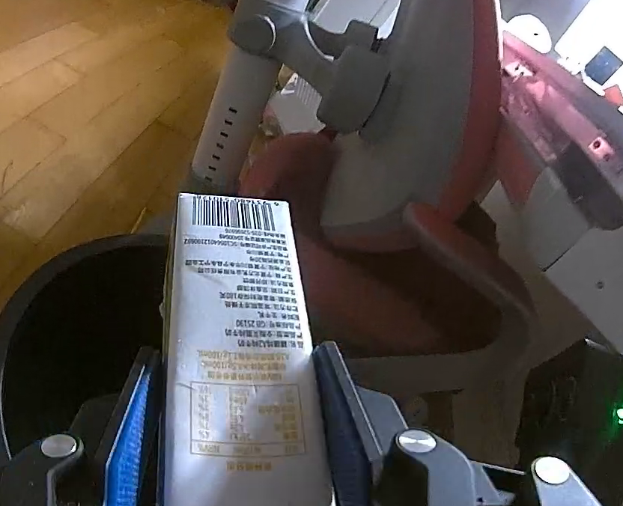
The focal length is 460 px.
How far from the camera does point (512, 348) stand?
1.516 feet

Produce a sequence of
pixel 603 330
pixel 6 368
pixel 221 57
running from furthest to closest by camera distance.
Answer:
pixel 221 57, pixel 603 330, pixel 6 368

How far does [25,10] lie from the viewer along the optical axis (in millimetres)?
1189

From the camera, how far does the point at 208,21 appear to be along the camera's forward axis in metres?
2.00

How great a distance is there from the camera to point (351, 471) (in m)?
0.09

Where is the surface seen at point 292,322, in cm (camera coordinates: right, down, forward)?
(-0.5, 1.9, 12.4)

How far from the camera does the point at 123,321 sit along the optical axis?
38.1cm

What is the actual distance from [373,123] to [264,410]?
1.449 feet

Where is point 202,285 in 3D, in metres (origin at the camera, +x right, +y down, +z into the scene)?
(-0.030, 0.009, 0.125)

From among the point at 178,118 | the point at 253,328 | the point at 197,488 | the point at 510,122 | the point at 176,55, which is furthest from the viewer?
the point at 176,55

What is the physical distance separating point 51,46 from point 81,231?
75.1 cm

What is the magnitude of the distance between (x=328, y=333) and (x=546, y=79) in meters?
0.38

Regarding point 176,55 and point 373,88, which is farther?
point 176,55

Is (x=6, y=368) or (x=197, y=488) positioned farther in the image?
(x=6, y=368)

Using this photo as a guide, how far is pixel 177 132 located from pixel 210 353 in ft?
4.07

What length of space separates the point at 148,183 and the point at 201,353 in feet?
3.34

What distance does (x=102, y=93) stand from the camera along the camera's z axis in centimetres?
115.3

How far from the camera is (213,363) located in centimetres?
11.0

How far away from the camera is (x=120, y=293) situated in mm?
351

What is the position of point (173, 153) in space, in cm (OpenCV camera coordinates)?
(-36.4, -26.6, 117.1)

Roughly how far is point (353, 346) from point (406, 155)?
237mm

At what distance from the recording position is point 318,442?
103mm

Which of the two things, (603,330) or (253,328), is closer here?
(253,328)
